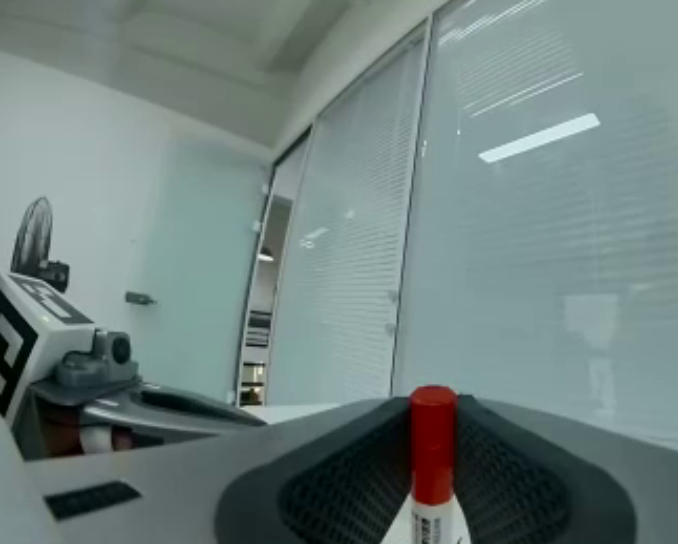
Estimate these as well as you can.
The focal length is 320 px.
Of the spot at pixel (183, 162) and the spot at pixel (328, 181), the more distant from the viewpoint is the spot at pixel (183, 162).
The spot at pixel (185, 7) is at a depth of 2.4 m.
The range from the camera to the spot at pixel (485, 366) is 0.6 m.
